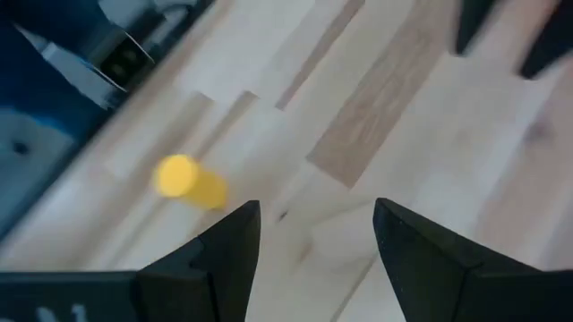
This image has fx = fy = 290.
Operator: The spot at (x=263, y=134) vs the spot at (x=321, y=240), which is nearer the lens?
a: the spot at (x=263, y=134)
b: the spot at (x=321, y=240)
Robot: b
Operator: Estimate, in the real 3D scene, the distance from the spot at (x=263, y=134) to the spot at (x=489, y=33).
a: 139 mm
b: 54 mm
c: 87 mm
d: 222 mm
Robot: d
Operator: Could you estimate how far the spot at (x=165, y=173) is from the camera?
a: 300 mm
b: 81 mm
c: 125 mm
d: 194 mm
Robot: d
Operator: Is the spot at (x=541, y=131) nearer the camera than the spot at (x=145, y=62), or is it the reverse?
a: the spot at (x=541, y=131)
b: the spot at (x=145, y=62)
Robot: a
